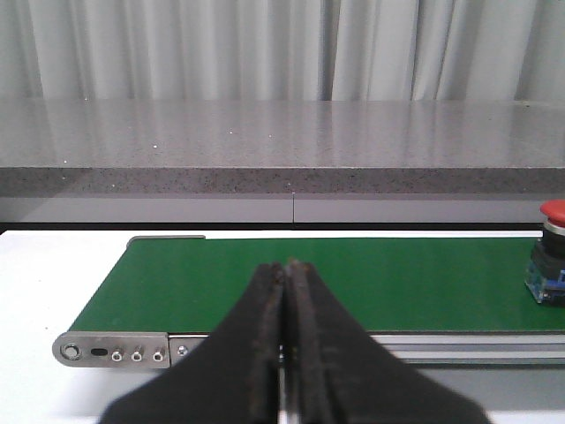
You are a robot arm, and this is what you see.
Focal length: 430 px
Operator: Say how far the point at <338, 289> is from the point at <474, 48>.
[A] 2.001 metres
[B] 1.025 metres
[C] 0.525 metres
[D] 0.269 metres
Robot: [B] 1.025 metres
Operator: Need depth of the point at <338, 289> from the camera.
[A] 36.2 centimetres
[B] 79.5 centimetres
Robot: [A] 36.2 centimetres
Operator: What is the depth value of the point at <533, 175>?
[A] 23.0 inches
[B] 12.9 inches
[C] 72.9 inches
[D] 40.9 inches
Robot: [A] 23.0 inches
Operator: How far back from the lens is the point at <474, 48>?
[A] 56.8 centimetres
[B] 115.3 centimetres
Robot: [B] 115.3 centimetres
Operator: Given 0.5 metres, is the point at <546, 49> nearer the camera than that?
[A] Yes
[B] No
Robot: [B] No
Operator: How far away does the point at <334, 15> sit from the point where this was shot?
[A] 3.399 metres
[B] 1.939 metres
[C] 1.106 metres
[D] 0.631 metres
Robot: [C] 1.106 metres
